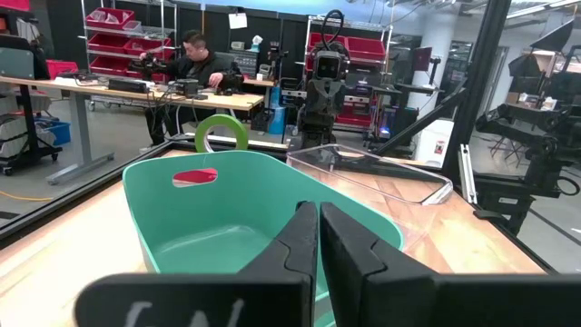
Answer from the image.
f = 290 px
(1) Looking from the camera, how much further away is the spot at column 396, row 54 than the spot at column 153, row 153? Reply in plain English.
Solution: It's 366 centimetres farther away.
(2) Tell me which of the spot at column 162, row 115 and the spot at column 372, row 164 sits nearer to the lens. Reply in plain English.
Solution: That would be the spot at column 372, row 164.
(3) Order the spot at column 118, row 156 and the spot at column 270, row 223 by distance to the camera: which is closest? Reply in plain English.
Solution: The spot at column 270, row 223 is closer.
